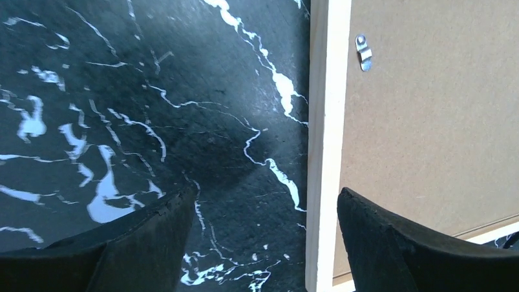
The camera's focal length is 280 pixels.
Q: Sideways, where's the small metal clip at pixel x=364, y=51 compared to the fingertips? A rough figure will do. Don't use digits.
A: right by six centimetres
Q: how far is the board at pixel x=428, y=135 off the gripper centerline, left or right? A rough figure will do. Don't use digits.
A: right by thirteen centimetres
Q: If the hand keeps moving straight where it points, how far until the fingertips are level with the board at pixel x=428, y=135? A rough figure will do. Don't use digits.
A: seven centimetres
Q: camera to the small metal clip at pixel x=364, y=51 distance pls
A rough figure will do. Don't use digits.
A: seventeen centimetres
